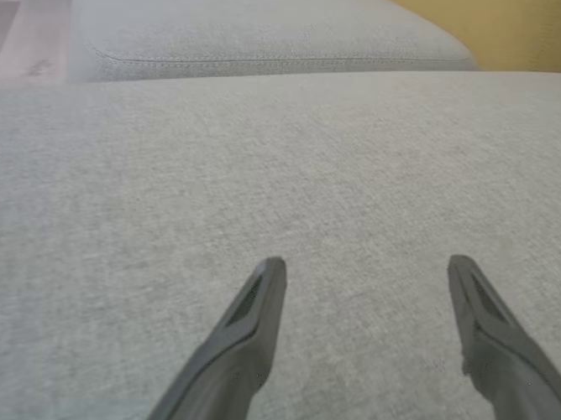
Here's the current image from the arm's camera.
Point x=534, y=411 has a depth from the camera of 5.7 centimeters.
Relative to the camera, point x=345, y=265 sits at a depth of 14.5 centimeters.
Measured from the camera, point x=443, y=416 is 10.2 centimeters away.
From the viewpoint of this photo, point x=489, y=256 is 15.1 centimeters away.
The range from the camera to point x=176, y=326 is 12.5 centimeters.
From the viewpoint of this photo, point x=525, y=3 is 58.0 centimeters away.
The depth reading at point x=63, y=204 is 17.0 centimeters.
